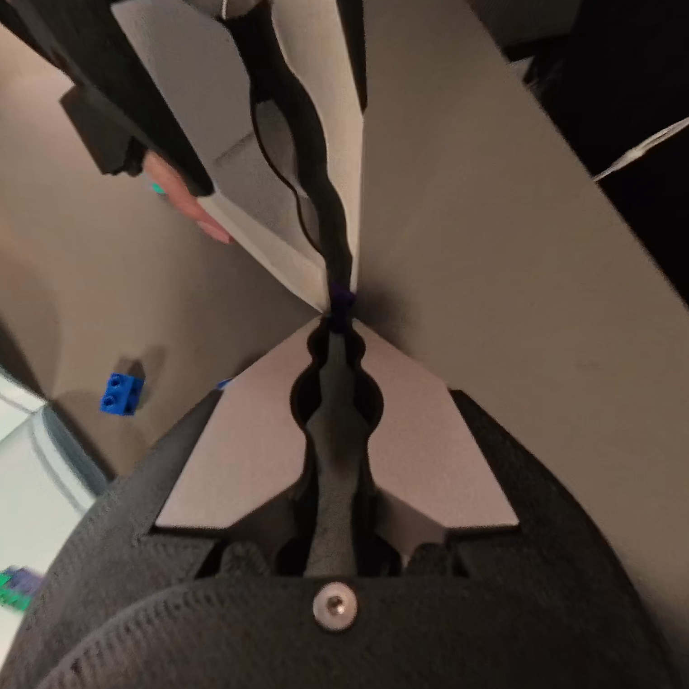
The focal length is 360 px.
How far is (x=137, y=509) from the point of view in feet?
0.212

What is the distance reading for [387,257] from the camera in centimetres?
16.4

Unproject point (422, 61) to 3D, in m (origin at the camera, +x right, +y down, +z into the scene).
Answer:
(0.039, -0.141, 0.189)

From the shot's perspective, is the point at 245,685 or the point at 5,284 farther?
the point at 5,284

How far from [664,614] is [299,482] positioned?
0.150 m

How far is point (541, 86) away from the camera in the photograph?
1.045 ft

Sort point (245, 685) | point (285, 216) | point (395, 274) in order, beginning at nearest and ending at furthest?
point (245, 685)
point (285, 216)
point (395, 274)

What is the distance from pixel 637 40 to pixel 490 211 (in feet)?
0.312

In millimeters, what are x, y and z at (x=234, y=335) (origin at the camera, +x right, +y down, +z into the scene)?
(-48, -3, 158)

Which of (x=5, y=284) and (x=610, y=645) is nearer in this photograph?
(x=610, y=645)

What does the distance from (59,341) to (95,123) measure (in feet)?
0.317

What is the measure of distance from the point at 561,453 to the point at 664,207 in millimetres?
121

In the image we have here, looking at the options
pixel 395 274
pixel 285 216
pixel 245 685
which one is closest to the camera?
pixel 245 685

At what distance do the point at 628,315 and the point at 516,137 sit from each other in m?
0.096

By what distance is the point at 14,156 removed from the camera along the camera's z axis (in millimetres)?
185

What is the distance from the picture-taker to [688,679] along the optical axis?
0.395ft

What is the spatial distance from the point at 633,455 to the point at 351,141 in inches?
6.15

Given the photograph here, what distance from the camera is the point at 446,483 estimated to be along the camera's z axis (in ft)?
0.233

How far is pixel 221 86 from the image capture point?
0.098 m

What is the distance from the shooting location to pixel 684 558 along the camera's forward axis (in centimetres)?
13.0

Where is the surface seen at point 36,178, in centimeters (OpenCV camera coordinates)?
(-15.2, -8.2, 18.1)

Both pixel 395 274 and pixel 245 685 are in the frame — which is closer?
pixel 245 685

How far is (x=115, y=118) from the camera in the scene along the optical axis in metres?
0.090
